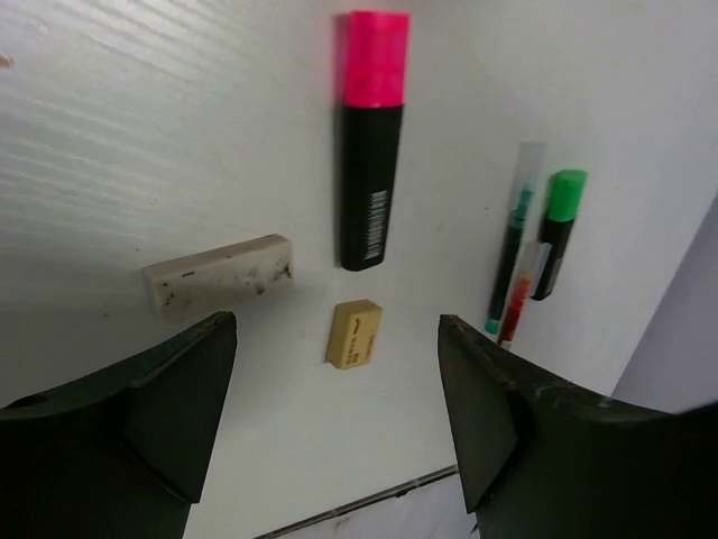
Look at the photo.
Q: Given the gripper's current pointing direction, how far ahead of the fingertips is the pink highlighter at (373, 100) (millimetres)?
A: 75 mm
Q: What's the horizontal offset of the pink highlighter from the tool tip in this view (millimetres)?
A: 13 mm right
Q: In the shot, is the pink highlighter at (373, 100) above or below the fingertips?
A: above
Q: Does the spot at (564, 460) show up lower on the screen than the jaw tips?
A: yes
